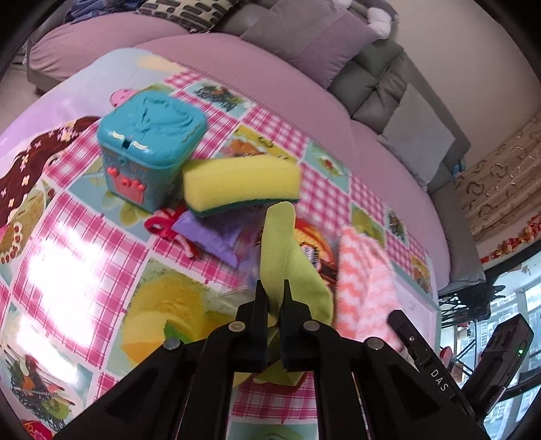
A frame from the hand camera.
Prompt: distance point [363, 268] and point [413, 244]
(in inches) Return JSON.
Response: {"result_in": 17}

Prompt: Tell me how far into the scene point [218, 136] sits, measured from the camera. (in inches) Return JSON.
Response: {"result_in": 10}

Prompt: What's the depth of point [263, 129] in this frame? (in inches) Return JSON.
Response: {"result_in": 13}

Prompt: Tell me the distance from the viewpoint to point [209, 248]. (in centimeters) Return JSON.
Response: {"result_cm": 16}

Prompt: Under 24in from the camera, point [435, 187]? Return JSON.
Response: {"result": false}

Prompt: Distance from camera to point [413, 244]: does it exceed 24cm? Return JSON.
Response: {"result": true}

